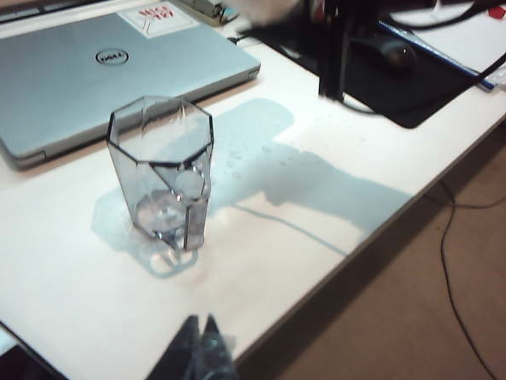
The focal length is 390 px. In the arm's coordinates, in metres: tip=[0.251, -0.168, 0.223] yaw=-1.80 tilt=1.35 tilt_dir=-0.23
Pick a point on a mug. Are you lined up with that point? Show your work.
Mug: pixel (164, 169)
Spot straight below the gripper: below the image
Offset right in the image: about -0.040 m
Offset up in the image: about 0.152 m
Image right, in the arm's axes = (cos(yaw), sin(yaw)) = (cos(-1.80), sin(-1.80)) = (-0.227, -0.974)
Image up, in the arm's axes = (-sin(yaw), cos(yaw)) = (0.974, -0.227)
Move = offset right * image right + offset up * image up = -0.040 * (-0.227, -0.974) + 0.152 * (0.974, -0.227) = (0.157, 0.004) m
New position = tip + move = (0.251, -0.168) + (0.157, 0.004) = (0.408, -0.164) m
Distance to move = sqrt(0.157^2 + 0.004^2) = 0.157 m
Lined up (within 0.02 m)? 0.157 >= 0.02, so no
